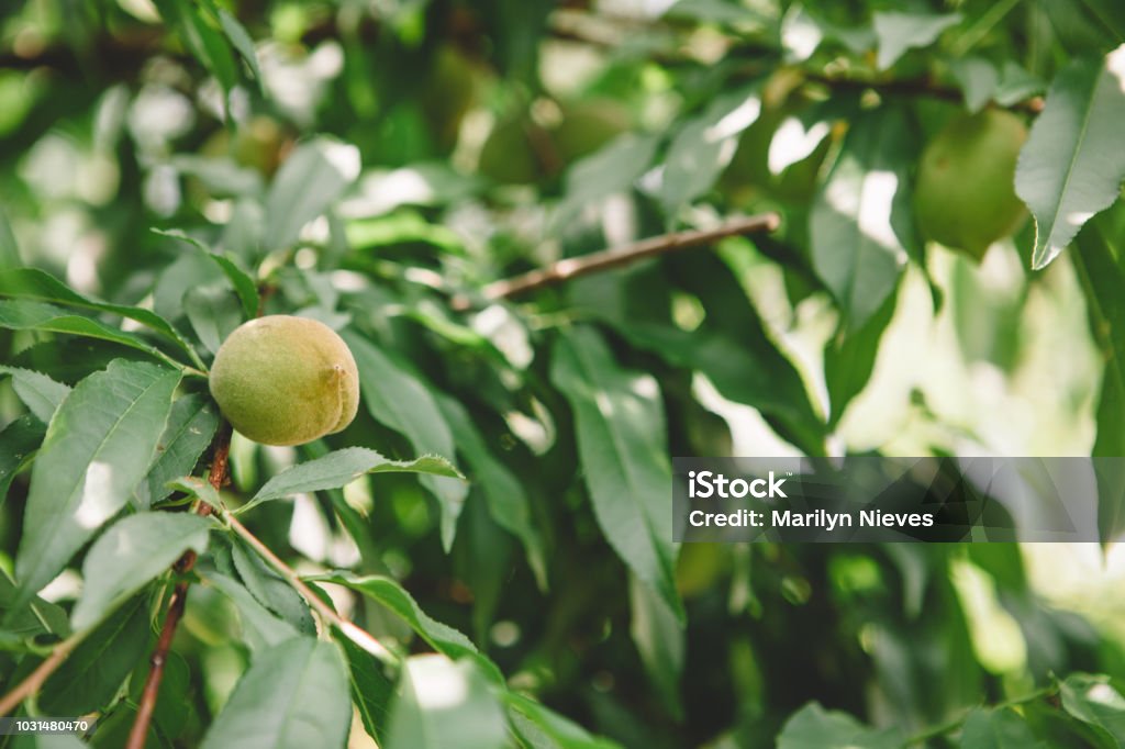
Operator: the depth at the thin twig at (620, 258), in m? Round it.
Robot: ~0.57 m
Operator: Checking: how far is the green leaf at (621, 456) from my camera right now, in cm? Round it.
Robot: ~51 cm
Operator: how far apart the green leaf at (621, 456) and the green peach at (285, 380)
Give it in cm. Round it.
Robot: ~14 cm
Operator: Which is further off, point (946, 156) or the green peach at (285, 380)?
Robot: point (946, 156)
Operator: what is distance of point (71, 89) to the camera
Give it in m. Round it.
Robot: ~0.76 m
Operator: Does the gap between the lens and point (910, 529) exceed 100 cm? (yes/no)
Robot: no
